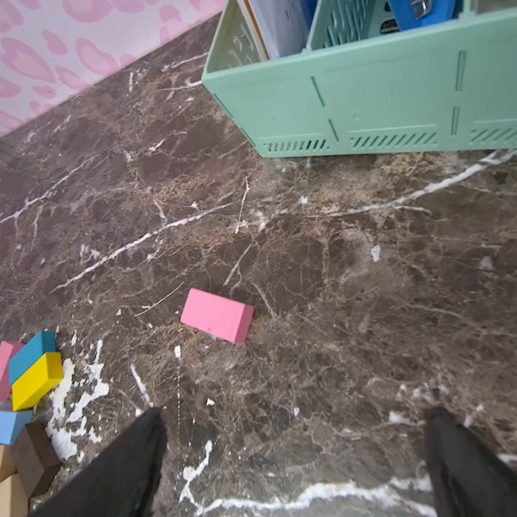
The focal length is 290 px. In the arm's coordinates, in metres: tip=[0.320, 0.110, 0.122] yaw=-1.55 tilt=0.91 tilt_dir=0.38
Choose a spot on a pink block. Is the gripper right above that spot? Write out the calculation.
Pink block: at (216, 315)
Where the gripper would land: (363, 403)
Offset right in the picture ≈ -0.110 m
Offset up in the picture ≈ 0.058 m
Picture right, in the arm's axes = (cos(yaw), sin(yaw)) = (cos(-1.55), sin(-1.55)) = (0.021, -1.000)
Picture up, in the arm's axes = (-sin(yaw), cos(yaw)) = (1.000, 0.021)
Move = offset right * picture right + offset up * picture up = -0.110 * (0.021, -1.000) + 0.058 * (1.000, 0.021) = (0.056, 0.111) m
New position = tip + move = (0.320, 0.110) + (0.056, 0.111) = (0.376, 0.221) m
Distance to move = sqrt(0.056^2 + 0.111^2) = 0.124 m
Lined up (within 0.02 m)? 0.124 >= 0.02, so no
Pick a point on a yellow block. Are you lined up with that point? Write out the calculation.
Yellow block: at (44, 374)
Where the gripper would land: (363, 403)
Offset right in the picture ≈ -0.331 m
Offset up in the picture ≈ 0.015 m
Picture right, in the arm's axes = (cos(yaw), sin(yaw)) = (cos(-1.55), sin(-1.55)) = (0.021, -1.000)
Picture up, in the arm's axes = (-sin(yaw), cos(yaw)) = (1.000, 0.021)
Move = offset right * picture right + offset up * picture up = -0.331 * (0.021, -1.000) + 0.015 * (1.000, 0.021) = (0.008, 0.331) m
New position = tip + move = (0.320, 0.110) + (0.008, 0.331) = (0.328, 0.441) m
Distance to move = sqrt(0.008^2 + 0.331^2) = 0.331 m
Lined up (within 0.02 m)? 0.331 >= 0.02, so no
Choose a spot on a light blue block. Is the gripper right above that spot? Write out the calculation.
Light blue block: at (42, 343)
Where the gripper would land: (363, 403)
Offset right in the picture ≈ -0.352 m
Offset up in the picture ≈ 0.045 m
Picture right, in the arm's axes = (cos(yaw), sin(yaw)) = (cos(-1.55), sin(-1.55)) = (0.021, -1.000)
Picture up, in the arm's axes = (-sin(yaw), cos(yaw)) = (1.000, 0.021)
Move = offset right * picture right + offset up * picture up = -0.352 * (0.021, -1.000) + 0.045 * (1.000, 0.021) = (0.038, 0.353) m
New position = tip + move = (0.320, 0.110) + (0.038, 0.353) = (0.358, 0.463) m
Distance to move = sqrt(0.038^2 + 0.353^2) = 0.355 m
Lined up (within 0.02 m)? 0.355 >= 0.02, so no
